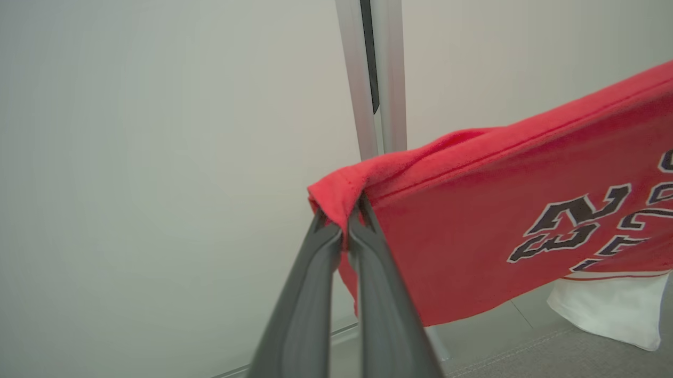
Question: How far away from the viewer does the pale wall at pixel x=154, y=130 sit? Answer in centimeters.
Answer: 32.1

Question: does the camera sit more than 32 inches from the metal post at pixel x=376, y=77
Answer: No

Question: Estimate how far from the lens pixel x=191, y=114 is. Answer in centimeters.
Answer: 32.1

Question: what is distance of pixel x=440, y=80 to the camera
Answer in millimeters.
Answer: 362

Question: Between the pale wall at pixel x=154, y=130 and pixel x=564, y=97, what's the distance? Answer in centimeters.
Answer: 62.7

